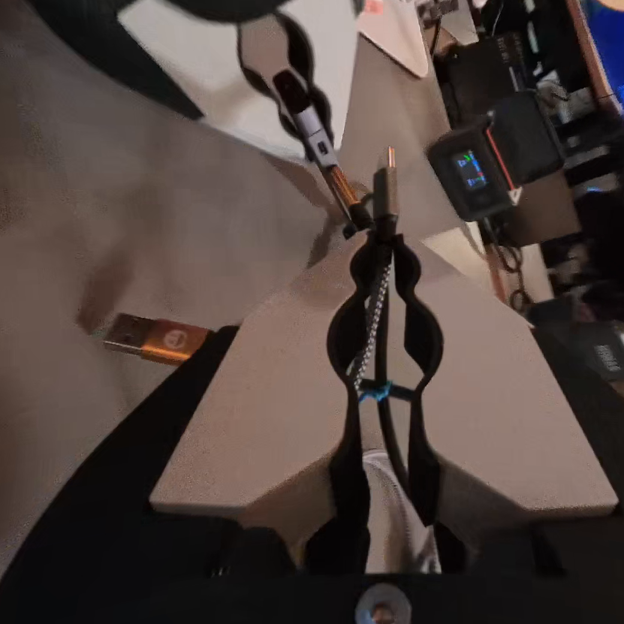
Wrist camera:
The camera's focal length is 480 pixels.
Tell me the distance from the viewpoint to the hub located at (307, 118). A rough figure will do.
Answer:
17 centimetres
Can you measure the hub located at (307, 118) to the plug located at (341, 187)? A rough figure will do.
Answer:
3 centimetres
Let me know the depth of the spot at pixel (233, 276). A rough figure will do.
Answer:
22 centimetres
